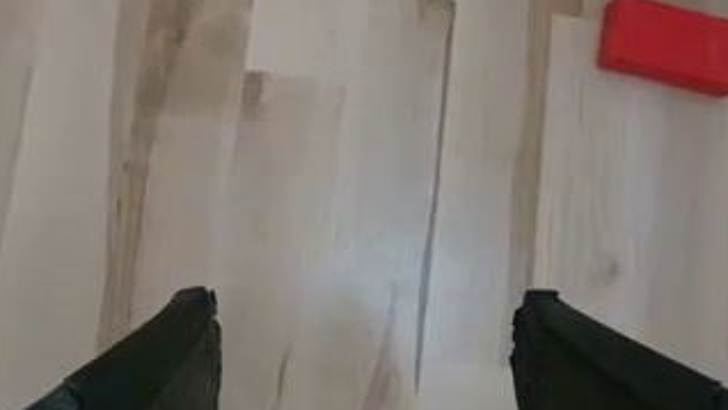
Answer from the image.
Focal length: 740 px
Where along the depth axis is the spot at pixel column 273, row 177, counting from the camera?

Roughly 12.2 inches from the viewpoint.

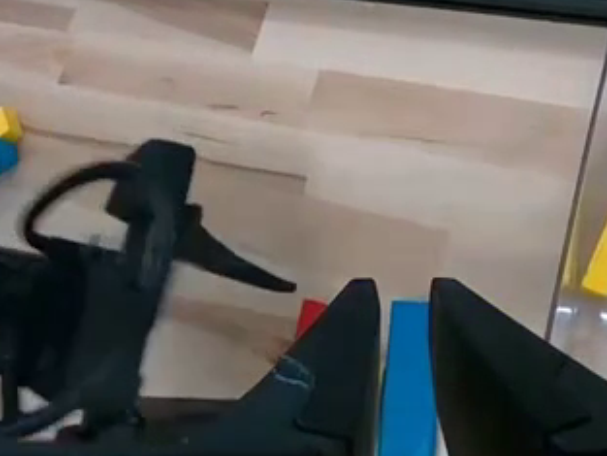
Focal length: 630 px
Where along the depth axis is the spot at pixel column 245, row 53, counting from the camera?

Roughly 17.6 inches from the viewpoint.

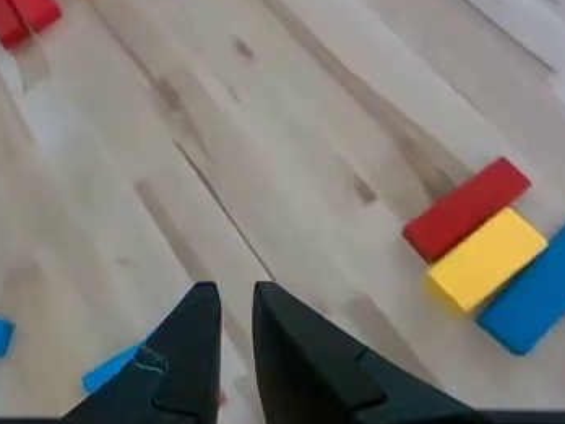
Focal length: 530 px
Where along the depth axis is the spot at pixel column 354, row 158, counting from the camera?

Roughly 14.5 inches from the viewpoint.

